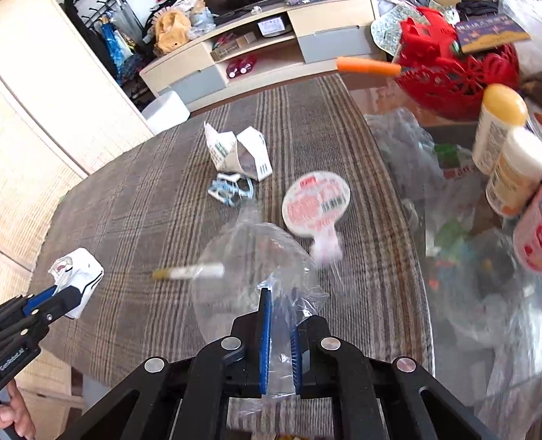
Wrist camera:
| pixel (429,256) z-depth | 26 centimeters. |
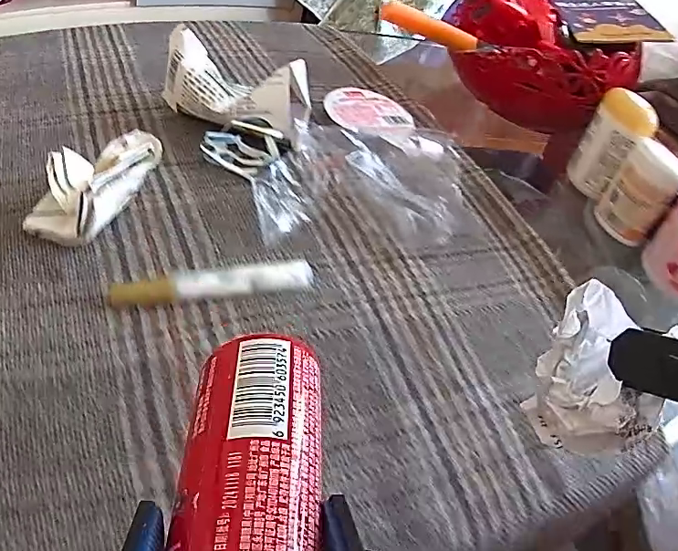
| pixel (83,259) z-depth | 27 centimeters. |
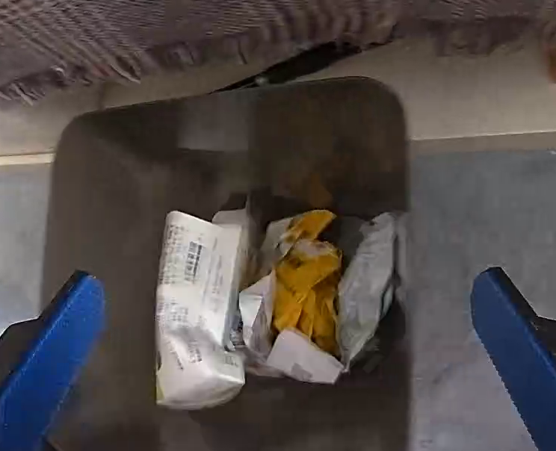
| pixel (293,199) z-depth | 20 centimeters. |
